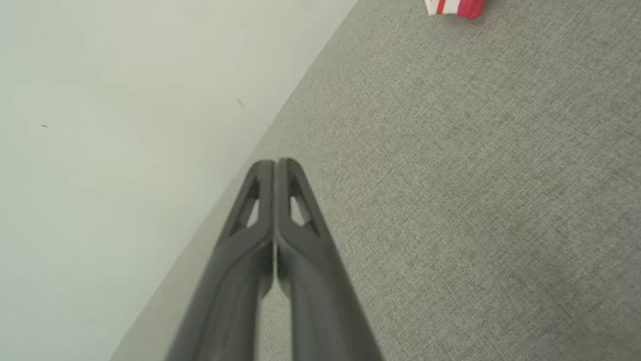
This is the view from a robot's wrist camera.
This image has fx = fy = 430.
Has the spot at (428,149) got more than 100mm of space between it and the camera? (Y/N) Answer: Y
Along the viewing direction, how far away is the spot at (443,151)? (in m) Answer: It's 0.24m away.
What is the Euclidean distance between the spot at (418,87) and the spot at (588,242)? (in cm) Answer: Just about 15cm.
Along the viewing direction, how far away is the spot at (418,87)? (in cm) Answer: Around 28cm.
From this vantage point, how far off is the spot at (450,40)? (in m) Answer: Estimated at 0.28m.
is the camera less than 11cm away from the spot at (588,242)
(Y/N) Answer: N
